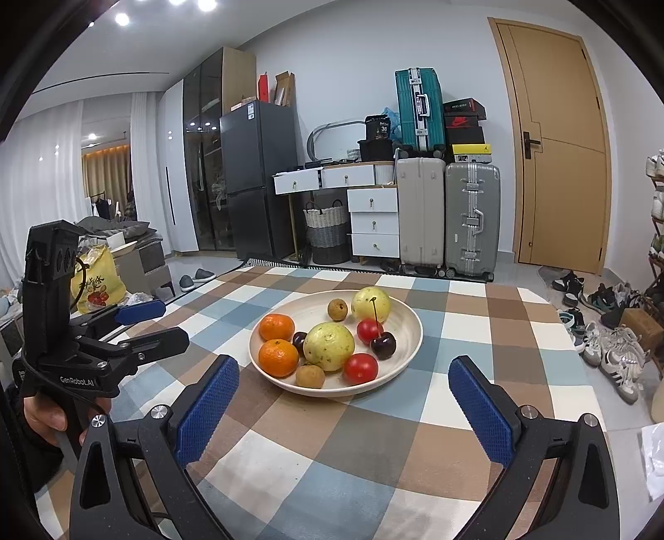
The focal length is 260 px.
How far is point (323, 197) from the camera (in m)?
2.370
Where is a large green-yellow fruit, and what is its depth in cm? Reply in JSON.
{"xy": [328, 347], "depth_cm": 27.1}
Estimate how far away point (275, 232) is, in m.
2.399
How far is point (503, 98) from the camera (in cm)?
146.2
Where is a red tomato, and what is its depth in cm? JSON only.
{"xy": [360, 368], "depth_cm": 26.1}
